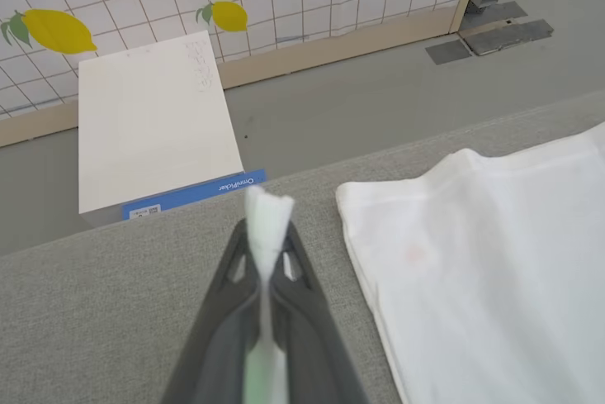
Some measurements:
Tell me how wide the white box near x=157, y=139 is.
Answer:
Looks like 0.221m.
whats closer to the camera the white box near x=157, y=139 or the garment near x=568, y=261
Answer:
The garment sits closer.
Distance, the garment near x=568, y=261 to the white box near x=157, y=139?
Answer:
They're about 0.482m apart.
